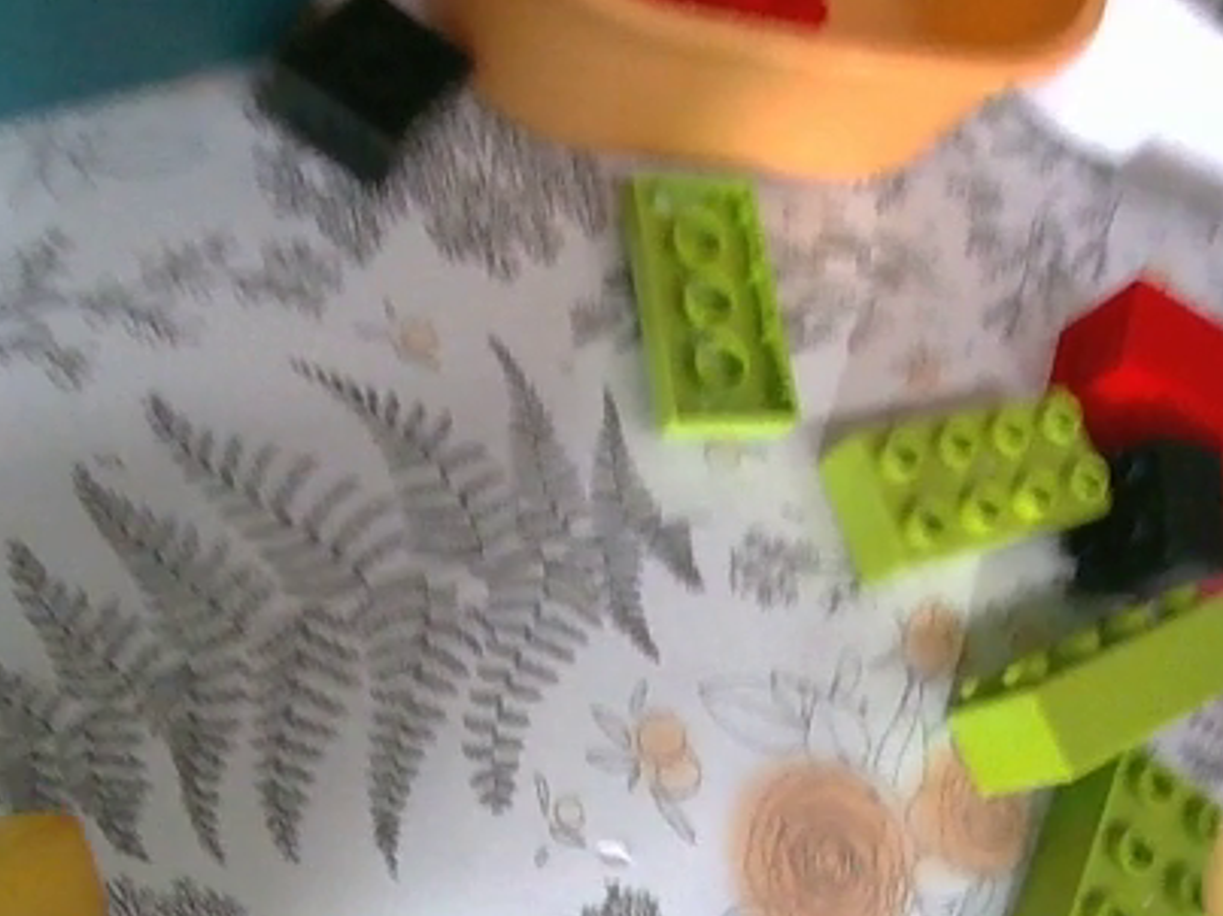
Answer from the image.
Is it accurate to tell a viewer of this photo that the studs-up lime lego at pixel <927, 489> sits on the right side of the red lego at pixel <1154, 368>?
A. yes
B. no
B
A speaker who always confuses left and right asks for 'the right one' of the lime green brick at pixel <1075, 702> and the lime green lego at pixel <702, 277> in this picture. Which do they actually want, the lime green brick at pixel <1075, 702> or the lime green lego at pixel <702, 277>?
A. the lime green brick
B. the lime green lego
B
If a horizontal line swept down the image from its top edge, which would it touch first, the lime green brick at pixel <1075, 702> or the studs-up lime lego at pixel <927, 489>?
A. the studs-up lime lego
B. the lime green brick
A
If you edit the photo so the red lego at pixel <1154, 368> and the lime green lego at pixel <702, 277> trade places, would the red lego at pixel <1154, 368> then be on the left or right of the lime green lego at pixel <702, 277>?
A. left
B. right
A
Suppose the studs-up lime lego at pixel <927, 489> gets bumped leftward in the photo. Does that move it toward the centre?
A. no
B. yes
B
If the photo were a map with north at the top, would the lime green brick at pixel <1075, 702> be south of the studs-up lime lego at pixel <927, 489>?
A. no
B. yes
B
